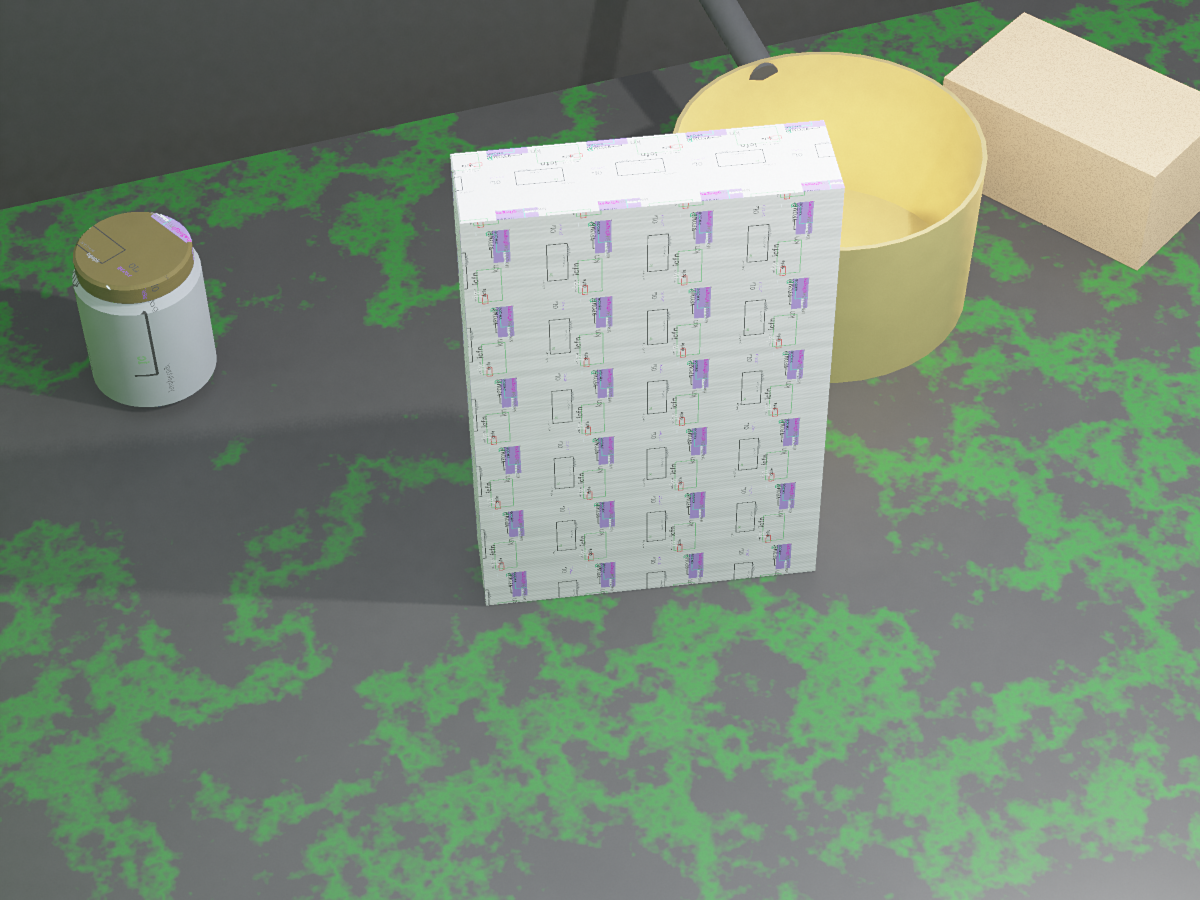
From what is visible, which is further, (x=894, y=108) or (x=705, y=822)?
(x=894, y=108)

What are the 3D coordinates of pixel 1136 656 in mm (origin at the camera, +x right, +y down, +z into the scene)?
(309, 119, 1416)

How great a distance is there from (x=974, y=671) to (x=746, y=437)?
0.630ft

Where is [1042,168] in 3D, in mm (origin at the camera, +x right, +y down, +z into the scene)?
(297, -189, 1652)

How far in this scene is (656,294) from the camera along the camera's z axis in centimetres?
128.8

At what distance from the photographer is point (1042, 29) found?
5.578 ft

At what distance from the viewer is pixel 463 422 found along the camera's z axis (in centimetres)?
155.5

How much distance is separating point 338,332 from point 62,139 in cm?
28.5

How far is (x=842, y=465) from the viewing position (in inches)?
60.04

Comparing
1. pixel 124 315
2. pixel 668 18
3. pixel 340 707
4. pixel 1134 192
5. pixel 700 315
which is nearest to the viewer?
pixel 700 315

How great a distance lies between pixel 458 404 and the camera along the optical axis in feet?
5.140

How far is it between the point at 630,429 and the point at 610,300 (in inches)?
3.86

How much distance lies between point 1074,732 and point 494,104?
66.8cm

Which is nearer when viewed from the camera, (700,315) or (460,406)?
(700,315)

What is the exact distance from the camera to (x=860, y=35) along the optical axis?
1834 mm

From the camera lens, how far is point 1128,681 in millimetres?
1403

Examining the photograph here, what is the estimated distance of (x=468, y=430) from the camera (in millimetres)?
1550
